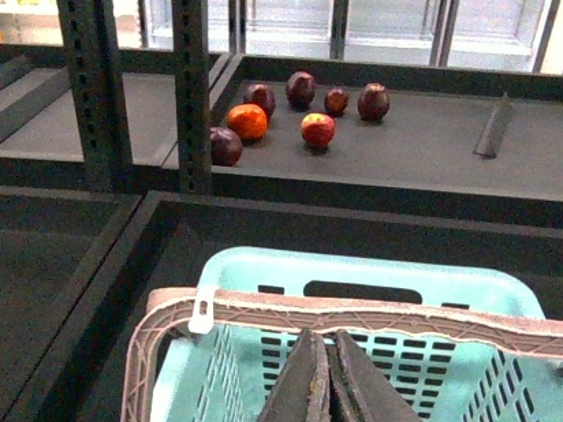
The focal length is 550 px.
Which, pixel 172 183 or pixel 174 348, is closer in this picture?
pixel 174 348

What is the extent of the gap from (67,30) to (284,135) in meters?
0.615

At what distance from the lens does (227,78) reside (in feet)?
4.567

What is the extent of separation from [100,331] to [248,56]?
1.112 meters

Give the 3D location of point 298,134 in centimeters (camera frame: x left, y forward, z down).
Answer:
(-3.9, 127.5, -17.7)

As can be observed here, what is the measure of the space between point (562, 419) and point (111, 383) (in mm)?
450

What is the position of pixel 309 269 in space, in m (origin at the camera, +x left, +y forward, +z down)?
(-0.025, 0.491, 0.053)

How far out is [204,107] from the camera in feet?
2.546

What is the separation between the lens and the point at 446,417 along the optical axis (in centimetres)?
54.0

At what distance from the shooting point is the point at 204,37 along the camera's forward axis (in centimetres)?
72.4

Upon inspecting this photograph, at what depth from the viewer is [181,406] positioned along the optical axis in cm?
36.0

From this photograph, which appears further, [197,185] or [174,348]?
[197,185]

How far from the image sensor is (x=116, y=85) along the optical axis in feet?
2.711

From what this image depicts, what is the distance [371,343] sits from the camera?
0.503 meters

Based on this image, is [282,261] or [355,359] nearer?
[355,359]

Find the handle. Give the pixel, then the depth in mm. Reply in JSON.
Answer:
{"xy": [425, 320], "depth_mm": 266}

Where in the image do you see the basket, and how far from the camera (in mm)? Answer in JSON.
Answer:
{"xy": [504, 295], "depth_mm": 473}

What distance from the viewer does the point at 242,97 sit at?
1.457m

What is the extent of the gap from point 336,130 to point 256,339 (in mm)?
859
